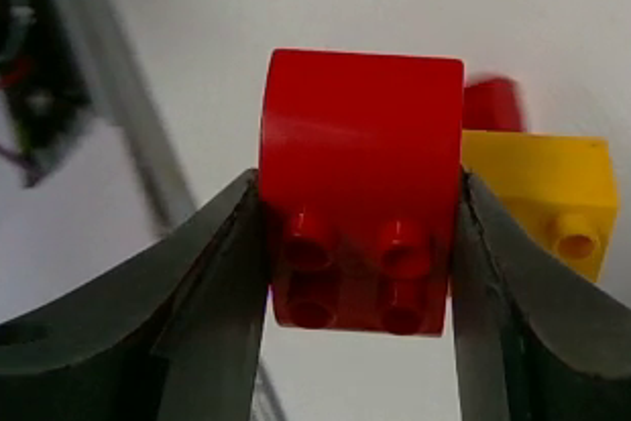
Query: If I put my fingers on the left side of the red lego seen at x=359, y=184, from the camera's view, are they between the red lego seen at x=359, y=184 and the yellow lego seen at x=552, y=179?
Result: no
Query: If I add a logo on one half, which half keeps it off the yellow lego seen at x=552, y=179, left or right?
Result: left
